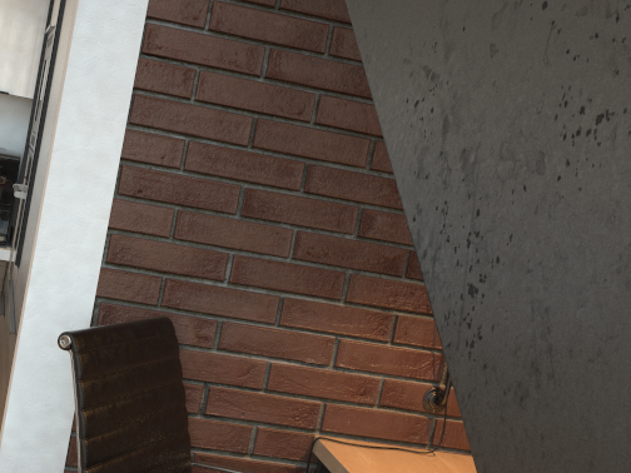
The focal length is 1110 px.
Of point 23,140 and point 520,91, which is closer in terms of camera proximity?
point 520,91

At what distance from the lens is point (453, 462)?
110 inches

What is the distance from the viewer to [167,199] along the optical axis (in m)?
2.61

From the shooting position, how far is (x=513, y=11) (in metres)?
0.69

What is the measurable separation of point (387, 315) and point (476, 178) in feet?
6.94

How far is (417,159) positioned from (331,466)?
193 centimetres

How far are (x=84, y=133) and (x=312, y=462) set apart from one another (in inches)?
39.3

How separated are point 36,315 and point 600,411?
2.18 metres

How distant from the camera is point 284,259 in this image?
8.92ft

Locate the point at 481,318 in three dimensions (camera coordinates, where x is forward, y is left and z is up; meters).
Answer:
(0.66, -0.10, -0.05)

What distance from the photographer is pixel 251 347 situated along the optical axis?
2.71m

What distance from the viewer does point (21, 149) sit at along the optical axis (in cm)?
482

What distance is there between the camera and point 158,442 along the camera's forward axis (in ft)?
8.08

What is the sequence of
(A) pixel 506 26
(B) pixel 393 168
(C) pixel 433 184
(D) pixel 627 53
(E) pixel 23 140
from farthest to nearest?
(E) pixel 23 140
(B) pixel 393 168
(C) pixel 433 184
(A) pixel 506 26
(D) pixel 627 53

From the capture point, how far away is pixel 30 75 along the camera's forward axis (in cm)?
448

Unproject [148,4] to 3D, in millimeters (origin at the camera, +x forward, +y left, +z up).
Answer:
(2544, 386, 538)

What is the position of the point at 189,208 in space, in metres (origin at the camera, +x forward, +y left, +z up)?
(2.64, 0.30, 0.07)

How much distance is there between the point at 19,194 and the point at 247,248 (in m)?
1.39

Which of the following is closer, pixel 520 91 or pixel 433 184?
pixel 520 91

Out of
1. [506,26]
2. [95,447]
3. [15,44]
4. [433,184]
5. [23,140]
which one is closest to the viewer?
[506,26]

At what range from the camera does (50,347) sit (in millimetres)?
2577

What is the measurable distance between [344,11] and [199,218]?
1.98ft

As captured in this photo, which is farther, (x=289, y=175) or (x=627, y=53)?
(x=289, y=175)
